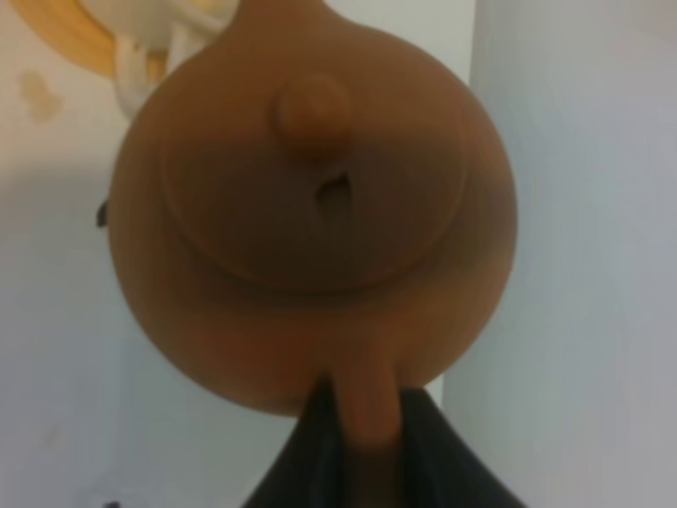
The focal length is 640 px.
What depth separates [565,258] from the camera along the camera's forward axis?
1.110 feet

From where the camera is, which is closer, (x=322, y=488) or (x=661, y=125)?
(x=322, y=488)

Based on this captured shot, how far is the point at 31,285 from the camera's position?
0.17 m

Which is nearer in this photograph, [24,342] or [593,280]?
[24,342]

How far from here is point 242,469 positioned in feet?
0.79

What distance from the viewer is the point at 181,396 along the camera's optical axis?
214 mm

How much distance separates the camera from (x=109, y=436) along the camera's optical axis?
0.20m

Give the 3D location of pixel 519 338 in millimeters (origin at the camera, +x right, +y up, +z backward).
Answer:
(98, -46, -355)

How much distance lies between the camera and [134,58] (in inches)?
6.75

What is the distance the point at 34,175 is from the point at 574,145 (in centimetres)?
26.1

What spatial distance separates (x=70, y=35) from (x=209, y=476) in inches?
5.87

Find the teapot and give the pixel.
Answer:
(316, 201)

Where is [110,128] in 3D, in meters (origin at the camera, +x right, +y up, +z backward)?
(-0.066, 0.036, -0.185)

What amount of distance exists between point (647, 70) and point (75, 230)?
271 mm

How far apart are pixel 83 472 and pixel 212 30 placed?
0.426 feet

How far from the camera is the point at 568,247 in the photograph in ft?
1.10

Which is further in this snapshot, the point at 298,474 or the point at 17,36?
the point at 17,36

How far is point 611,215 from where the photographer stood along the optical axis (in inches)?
12.74
